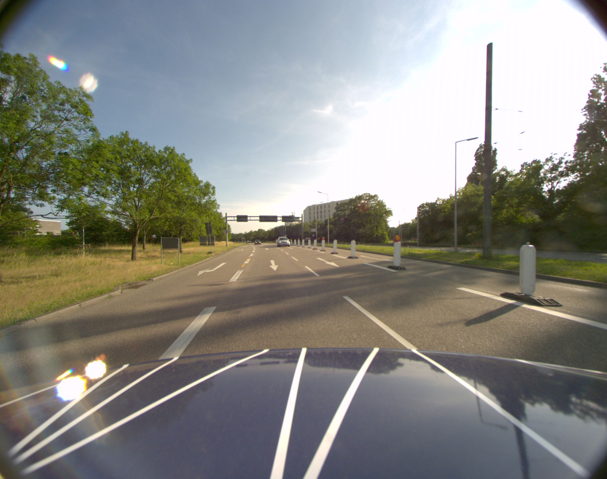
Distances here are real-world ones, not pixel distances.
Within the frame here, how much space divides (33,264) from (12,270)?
8.64 ft

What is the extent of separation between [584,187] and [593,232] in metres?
6.44

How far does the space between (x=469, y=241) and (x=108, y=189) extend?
137ft

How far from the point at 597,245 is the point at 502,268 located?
19578 mm

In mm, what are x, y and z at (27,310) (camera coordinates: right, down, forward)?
(-6880, 1692, 5293)

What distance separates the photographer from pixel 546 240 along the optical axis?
72.8 ft

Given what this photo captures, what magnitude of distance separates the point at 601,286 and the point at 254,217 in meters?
47.8

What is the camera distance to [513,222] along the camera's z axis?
29162mm

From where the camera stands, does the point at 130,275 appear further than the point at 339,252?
No

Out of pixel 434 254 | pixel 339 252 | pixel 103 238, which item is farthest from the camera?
pixel 103 238

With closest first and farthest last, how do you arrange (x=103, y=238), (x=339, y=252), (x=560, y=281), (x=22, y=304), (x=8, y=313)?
(x=8, y=313), (x=22, y=304), (x=560, y=281), (x=339, y=252), (x=103, y=238)

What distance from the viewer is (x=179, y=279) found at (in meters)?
9.52

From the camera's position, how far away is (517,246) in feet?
76.7

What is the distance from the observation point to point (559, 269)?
26.6 ft

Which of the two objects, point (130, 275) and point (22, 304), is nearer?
point (22, 304)

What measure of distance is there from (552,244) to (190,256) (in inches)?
1412

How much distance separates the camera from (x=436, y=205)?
4830cm

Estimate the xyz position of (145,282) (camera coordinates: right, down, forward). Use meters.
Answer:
(-6.40, 1.64, 8.56)

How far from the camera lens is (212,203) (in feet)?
79.3

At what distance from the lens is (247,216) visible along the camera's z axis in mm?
48337

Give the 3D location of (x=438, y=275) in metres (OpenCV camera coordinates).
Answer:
(5.19, 1.29, 8.24)

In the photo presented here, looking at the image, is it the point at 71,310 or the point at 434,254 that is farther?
the point at 434,254

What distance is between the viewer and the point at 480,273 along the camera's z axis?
8.25 m
